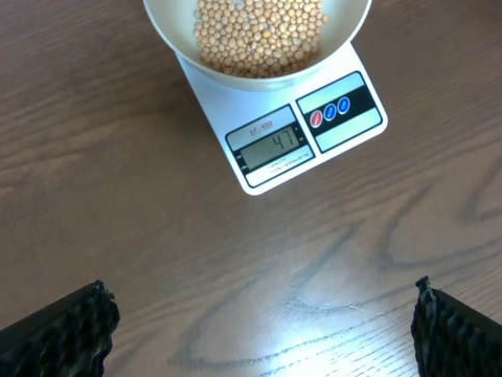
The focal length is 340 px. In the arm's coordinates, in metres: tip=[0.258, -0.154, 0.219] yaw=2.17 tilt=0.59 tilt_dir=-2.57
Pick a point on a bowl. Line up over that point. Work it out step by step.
Bowl: at (178, 29)
Where the gripper would land: (261, 256)
Offset right in the image ~ -0.071 m
Offset up in the image ~ 0.184 m
Image right, in the arm's axes = (cos(yaw), sin(yaw)) = (cos(2.17), sin(2.17)) = (-0.564, 0.826)
Image up, in the arm's axes = (-sin(yaw), cos(yaw)) = (-0.826, -0.564)
Move = offset right * image right + offset up * image up = -0.071 * (-0.564, 0.826) + 0.184 * (-0.826, -0.564) = (-0.112, -0.162) m
Target = tip + move = (0.258, -0.154) + (-0.112, -0.162) = (0.146, -0.316) m
Distance to move = sqrt((-0.112)**2 + (-0.162)**2) = 0.197 m
Lined up already (within 0.02 m)? 0.197 >= 0.02, so no
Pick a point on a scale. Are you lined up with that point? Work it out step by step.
Scale: at (284, 129)
Where the gripper would land: (261, 256)
Offset right in the image ~ 0.019 m
Offset up in the image ~ 0.117 m
Image right, in the arm's axes = (cos(yaw), sin(yaw)) = (cos(2.17), sin(2.17)) = (-0.564, 0.826)
Image up, in the arm's axes = (-sin(yaw), cos(yaw)) = (-0.826, -0.564)
Move = offset right * image right + offset up * image up = 0.019 * (-0.564, 0.826) + 0.117 * (-0.826, -0.564) = (-0.107, -0.050) m
Target = tip + move = (0.258, -0.154) + (-0.107, -0.050) = (0.151, -0.204) m
Distance to move = sqrt((-0.107)**2 + (-0.050)**2) = 0.118 m
Lined up (within 0.02 m)? 0.118 >= 0.02, so no
